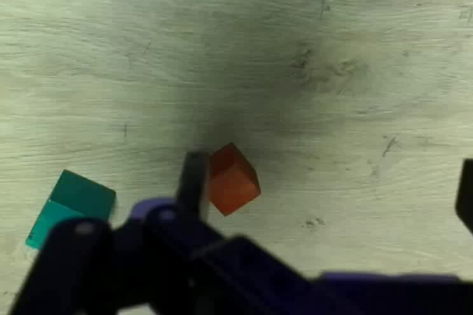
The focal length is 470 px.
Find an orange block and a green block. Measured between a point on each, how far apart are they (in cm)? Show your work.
Orange block: pixel (234, 186), depth ≈ 39.6 cm
Green block: pixel (72, 205), depth ≈ 39.0 cm
Difference in the image plane ≈ 13.6 cm
Depth difference = 39.6 - 39.0 = 0.6 cm
Straight-line distance = √(difference in the image plane² + depth difference²) = √(13.6² + 0.6²) = 13.6 cm
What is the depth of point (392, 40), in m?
0.393
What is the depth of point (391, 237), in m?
0.480
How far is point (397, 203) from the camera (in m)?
0.464
